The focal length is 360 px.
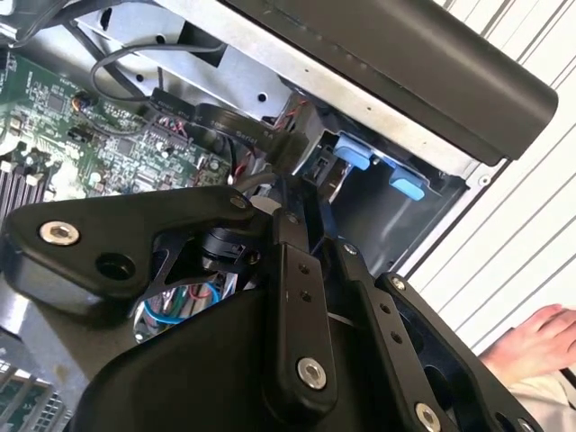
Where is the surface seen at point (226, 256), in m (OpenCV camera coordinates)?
(-0.019, 0.013, 0.111)

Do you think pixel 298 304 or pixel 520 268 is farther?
pixel 520 268

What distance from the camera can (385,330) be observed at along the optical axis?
0.086 metres

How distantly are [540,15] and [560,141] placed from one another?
0.353ft

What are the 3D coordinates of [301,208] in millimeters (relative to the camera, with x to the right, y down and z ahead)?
(5, -2, 134)

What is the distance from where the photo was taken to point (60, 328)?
64mm

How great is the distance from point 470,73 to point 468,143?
1.08 inches

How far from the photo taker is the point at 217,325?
0.075m

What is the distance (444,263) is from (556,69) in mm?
195

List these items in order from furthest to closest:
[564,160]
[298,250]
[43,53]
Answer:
[564,160] > [43,53] > [298,250]

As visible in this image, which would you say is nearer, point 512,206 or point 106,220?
point 106,220

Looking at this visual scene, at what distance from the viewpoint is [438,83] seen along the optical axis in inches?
5.29

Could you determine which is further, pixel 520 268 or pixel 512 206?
pixel 520 268

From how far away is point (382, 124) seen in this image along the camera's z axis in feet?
0.465

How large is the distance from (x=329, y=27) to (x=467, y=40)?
5.3cm

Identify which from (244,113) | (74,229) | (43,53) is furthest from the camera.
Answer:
(43,53)

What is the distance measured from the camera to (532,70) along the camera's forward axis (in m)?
0.282

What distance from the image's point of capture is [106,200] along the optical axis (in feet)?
0.277

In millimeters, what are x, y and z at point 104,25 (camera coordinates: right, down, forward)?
(-97, -100, 188)

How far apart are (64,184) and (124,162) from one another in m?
0.062

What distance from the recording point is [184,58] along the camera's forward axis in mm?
196

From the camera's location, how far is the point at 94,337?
6.5cm

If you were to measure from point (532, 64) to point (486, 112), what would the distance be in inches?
7.85
